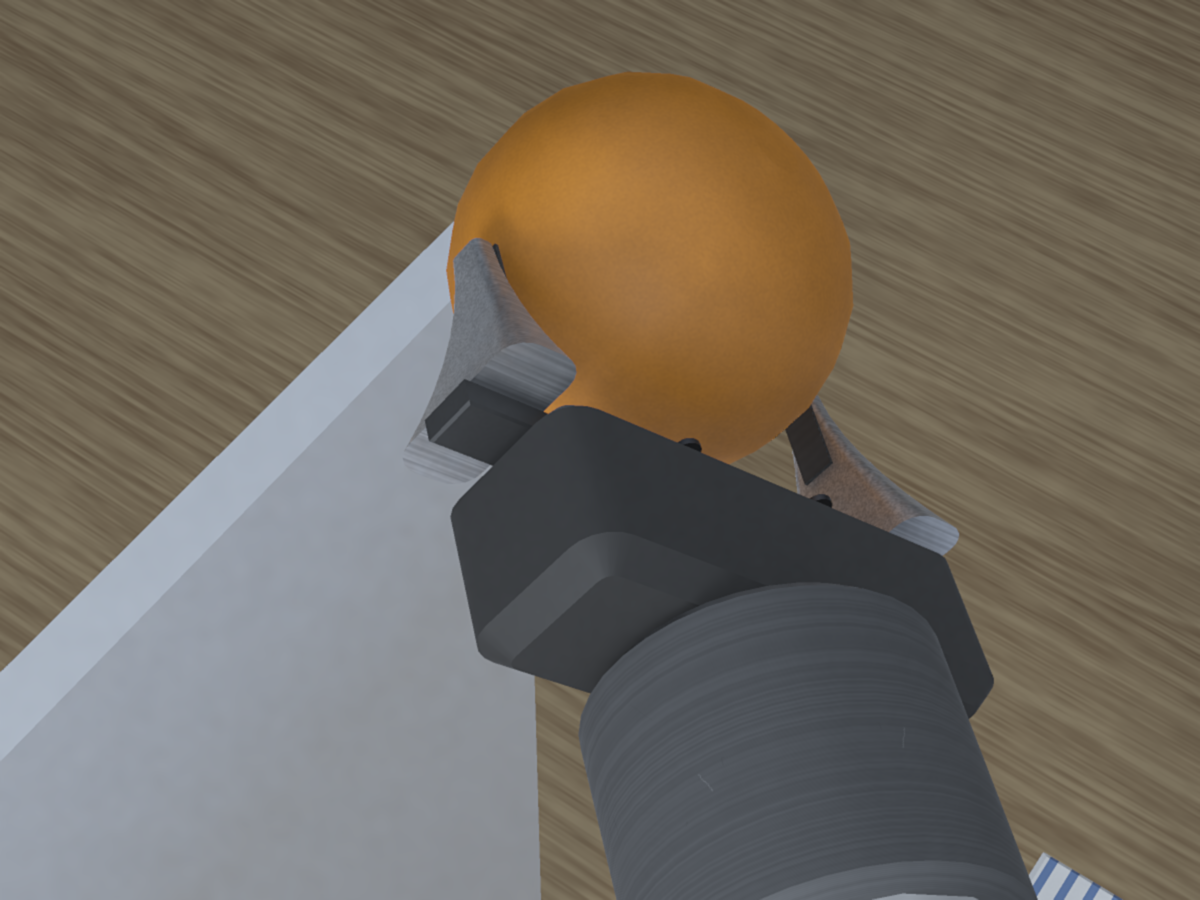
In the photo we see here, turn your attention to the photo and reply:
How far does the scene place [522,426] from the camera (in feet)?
1.19

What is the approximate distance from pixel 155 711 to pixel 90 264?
3.733 feet

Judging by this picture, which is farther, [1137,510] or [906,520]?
[1137,510]

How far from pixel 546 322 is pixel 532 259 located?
1.2 centimetres

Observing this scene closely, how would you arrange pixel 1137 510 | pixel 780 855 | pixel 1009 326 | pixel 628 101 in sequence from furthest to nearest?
pixel 1009 326 → pixel 1137 510 → pixel 628 101 → pixel 780 855

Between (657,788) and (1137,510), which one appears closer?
(657,788)

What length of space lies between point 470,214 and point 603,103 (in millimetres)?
34

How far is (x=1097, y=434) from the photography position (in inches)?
64.27

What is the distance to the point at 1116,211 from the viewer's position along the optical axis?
177.0 centimetres

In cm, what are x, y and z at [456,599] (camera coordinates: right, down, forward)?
(-5.5, 5.8, 81.3)

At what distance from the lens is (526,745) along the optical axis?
97.8 centimetres

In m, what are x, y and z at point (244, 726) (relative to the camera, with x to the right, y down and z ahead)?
(-0.119, 0.093, 0.705)

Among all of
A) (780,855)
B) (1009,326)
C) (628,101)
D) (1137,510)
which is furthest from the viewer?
(1009,326)

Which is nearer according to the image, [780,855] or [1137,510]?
[780,855]

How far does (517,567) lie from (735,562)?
37 mm

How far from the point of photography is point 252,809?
0.74 m

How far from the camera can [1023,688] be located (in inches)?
59.02

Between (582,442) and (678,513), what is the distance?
0.066 ft

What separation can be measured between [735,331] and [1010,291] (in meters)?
1.36

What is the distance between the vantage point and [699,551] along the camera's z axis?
34.7 cm

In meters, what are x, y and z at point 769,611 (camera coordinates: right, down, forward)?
(0.027, 0.026, 0.339)

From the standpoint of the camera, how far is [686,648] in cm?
33.9

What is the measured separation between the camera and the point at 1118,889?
1.41 metres
